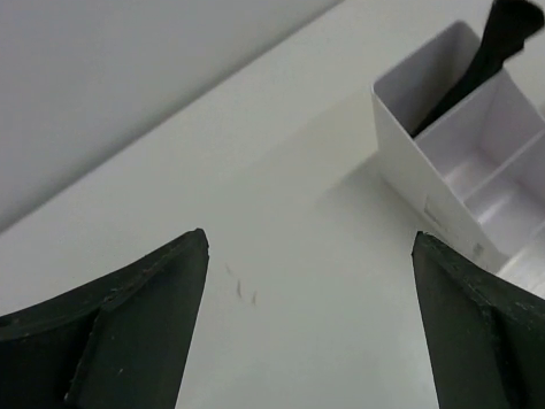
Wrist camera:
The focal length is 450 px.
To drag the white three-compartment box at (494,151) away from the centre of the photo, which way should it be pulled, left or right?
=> Right
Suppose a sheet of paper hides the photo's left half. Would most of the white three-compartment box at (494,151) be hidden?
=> No
